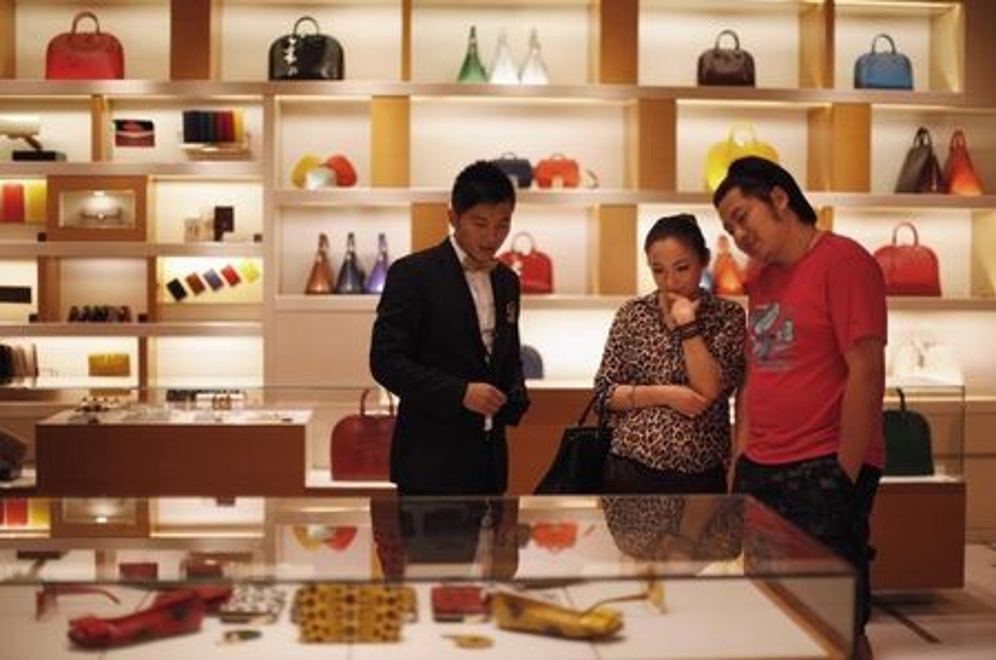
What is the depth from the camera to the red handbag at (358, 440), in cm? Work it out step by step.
Edges: (365, 389), (364, 481)
True span across the view ~ 26.3 cm
Span in the image = sqrt((365 - 364)**2 + (481 - 389)**2) = 92 px
Focal length ~ 1390 px
Distance = focal length * true span / span in the image = 1390 * 26.3 / 92 = 397.4 cm
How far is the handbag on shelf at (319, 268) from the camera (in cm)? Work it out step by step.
Edges: (324, 233), (311, 295)
True span across the view ~ 30.0 cm
Span in the image = sqrt((324 - 311)**2 + (295 - 233)**2) = 63 px
Distance = focal length * true span / span in the image = 1390 * 30.0 / 63 = 661.9 cm
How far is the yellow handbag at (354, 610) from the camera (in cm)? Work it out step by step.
Edges: (292, 613), (415, 613)
True span across the view ~ 15.7 cm
Span in the image = 415 - 292 = 123 px
Distance = focal length * true span / span in the image = 1390 * 15.7 / 123 = 177.4 cm
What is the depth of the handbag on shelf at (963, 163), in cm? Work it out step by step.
Edges: (955, 130), (967, 196)
True span across the view ~ 32.6 cm
Span in the image = sqrt((967 - 955)**2 + (196 - 130)**2) = 67 px
Distance = focal length * true span / span in the image = 1390 * 32.6 / 67 = 676.3 cm
